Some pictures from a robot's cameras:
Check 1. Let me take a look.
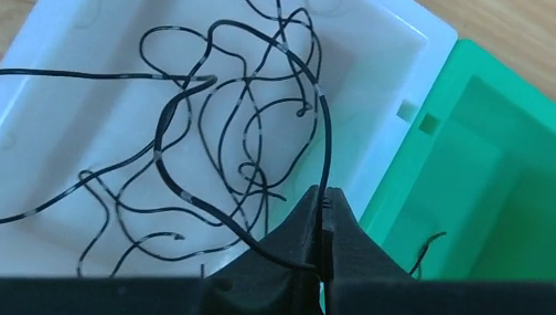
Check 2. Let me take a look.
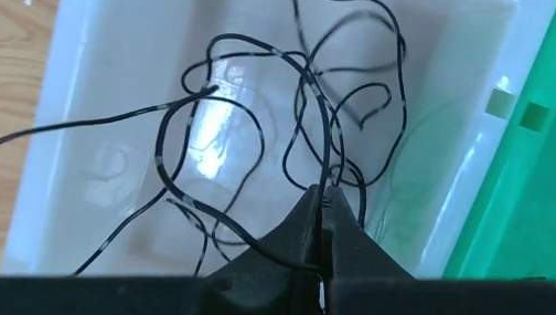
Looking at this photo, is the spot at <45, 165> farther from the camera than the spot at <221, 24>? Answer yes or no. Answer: No.
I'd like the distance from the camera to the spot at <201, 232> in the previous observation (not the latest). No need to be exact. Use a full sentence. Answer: The spot at <201, 232> in the previous observation (not the latest) is at a depth of 23 cm.
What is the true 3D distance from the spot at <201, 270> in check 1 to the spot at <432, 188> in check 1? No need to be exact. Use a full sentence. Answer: The spot at <201, 270> in check 1 and the spot at <432, 188> in check 1 sit about 13 cm from each other.
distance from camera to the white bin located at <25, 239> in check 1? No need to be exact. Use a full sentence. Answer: The white bin located at <25, 239> in check 1 is at a depth of 22 cm.
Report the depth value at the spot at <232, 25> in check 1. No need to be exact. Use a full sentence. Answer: The spot at <232, 25> in check 1 is at a depth of 22 cm.
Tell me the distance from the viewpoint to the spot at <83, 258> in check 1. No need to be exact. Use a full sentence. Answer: The camera sees the spot at <83, 258> in check 1 at a depth of 23 cm.
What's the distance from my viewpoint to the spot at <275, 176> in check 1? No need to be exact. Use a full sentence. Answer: The camera is separated from the spot at <275, 176> in check 1 by 24 cm.
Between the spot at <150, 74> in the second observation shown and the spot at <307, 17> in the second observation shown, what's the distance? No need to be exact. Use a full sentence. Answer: The spot at <150, 74> in the second observation shown and the spot at <307, 17> in the second observation shown are 6 cm apart.
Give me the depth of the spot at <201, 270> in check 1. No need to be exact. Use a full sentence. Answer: Measured from the camera, the spot at <201, 270> in check 1 is 24 cm away.
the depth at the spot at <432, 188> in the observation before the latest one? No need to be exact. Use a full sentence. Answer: Along the camera's viewing axis, the spot at <432, 188> in the observation before the latest one is 26 cm out.
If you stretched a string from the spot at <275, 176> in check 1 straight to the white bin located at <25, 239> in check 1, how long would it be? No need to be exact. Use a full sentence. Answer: In the real scene, the spot at <275, 176> in check 1 and the white bin located at <25, 239> in check 1 are separated by 11 cm, point to point.
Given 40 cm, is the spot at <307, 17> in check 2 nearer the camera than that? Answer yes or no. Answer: Yes.
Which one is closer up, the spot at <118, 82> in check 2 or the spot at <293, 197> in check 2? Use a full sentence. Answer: Of the spot at <118, 82> in check 2 and the spot at <293, 197> in check 2, the lower depth value goes to the spot at <118, 82> in check 2.
